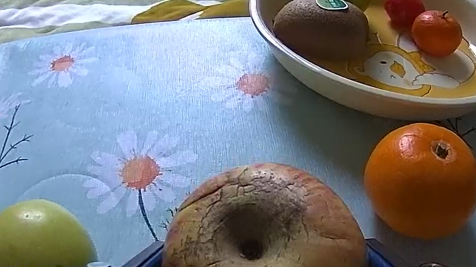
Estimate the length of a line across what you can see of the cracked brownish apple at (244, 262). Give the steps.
Real size ≈ 6.2 cm
Edge pixels: (162, 262), (367, 262)
Size in the image = 367 - 162 = 205 px
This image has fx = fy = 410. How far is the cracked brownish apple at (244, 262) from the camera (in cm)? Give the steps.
Depth = focal length * real size / size in the image = 410 * 6.2 / 205 = 12.4 cm
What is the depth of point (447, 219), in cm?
17.3
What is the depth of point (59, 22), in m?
0.67
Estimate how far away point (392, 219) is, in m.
0.18
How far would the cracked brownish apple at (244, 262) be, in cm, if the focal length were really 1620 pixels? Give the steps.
Depth = focal length * real size / size in the image = 1620 * 6.2 / 205 = 49.0 cm
